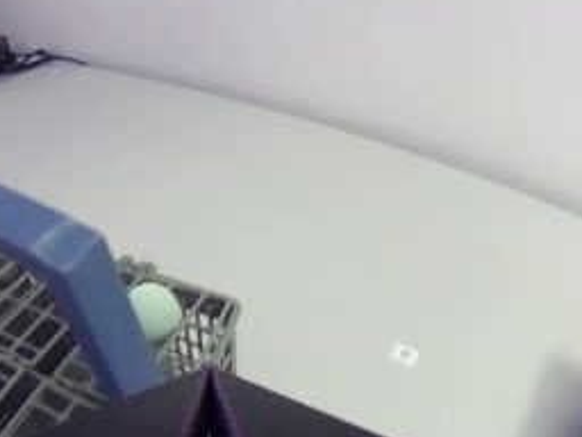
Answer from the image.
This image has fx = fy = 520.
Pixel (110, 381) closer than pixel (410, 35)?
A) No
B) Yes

B

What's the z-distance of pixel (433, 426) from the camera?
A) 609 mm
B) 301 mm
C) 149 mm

B

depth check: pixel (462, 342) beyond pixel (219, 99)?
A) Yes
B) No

B

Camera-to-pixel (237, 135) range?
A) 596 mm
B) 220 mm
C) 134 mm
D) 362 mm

A

